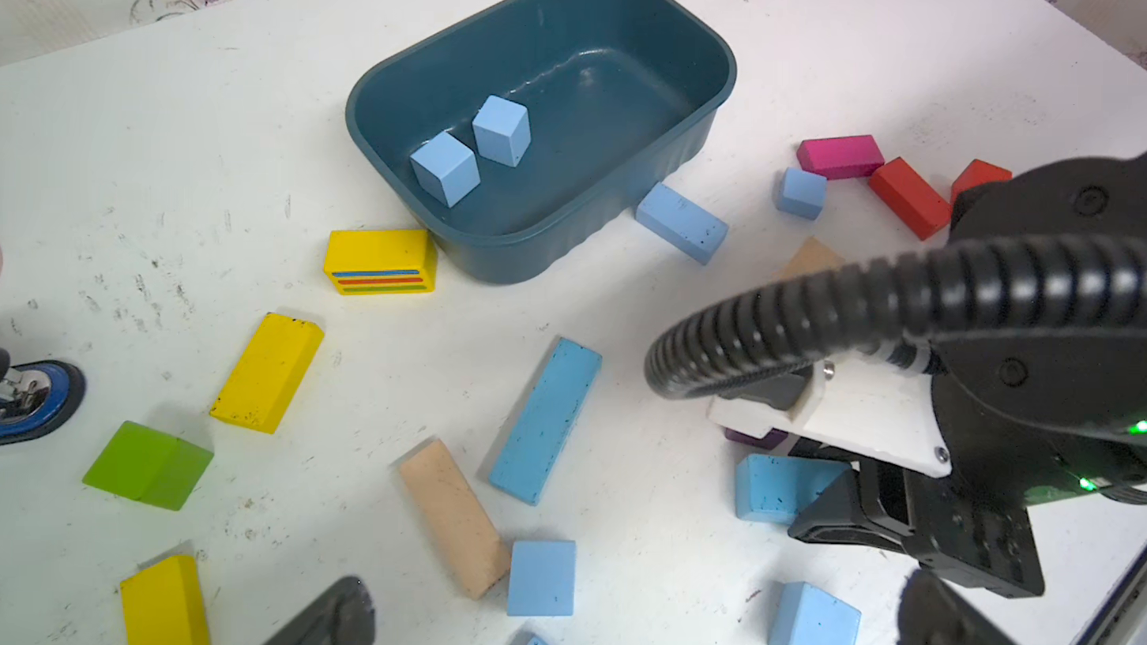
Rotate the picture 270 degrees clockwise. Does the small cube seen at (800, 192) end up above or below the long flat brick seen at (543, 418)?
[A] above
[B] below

A

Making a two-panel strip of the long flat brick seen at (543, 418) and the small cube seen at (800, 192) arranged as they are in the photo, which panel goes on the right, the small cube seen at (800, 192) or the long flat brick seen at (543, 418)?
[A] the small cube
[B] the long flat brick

A

